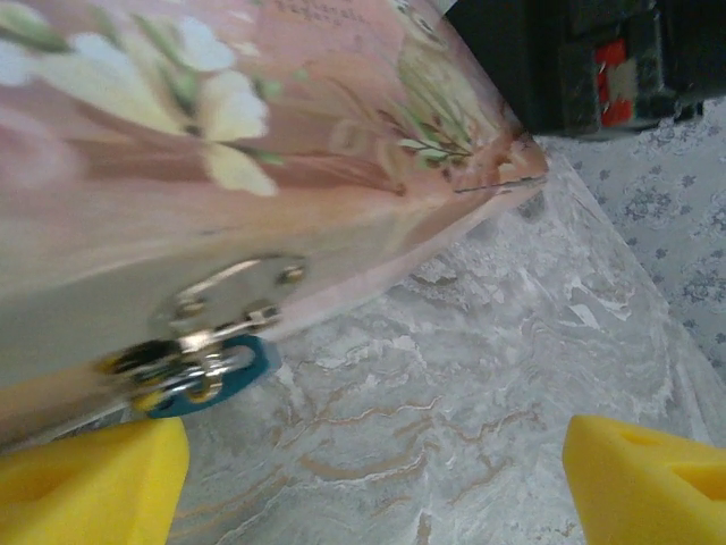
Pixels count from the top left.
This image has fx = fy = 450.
depth to the surface at x=706, y=30 - 113 millimeters
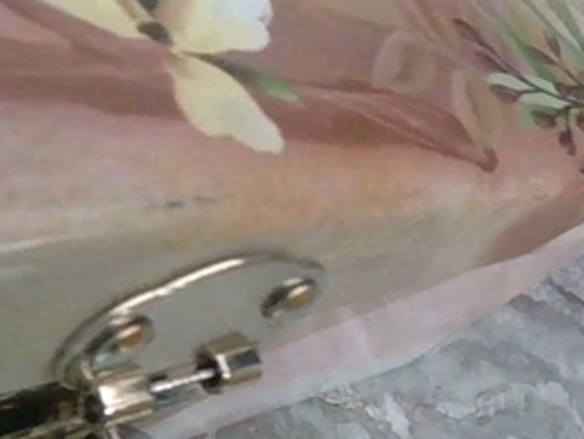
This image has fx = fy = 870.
depth to the pink box at x=101, y=16 - 60 millimeters
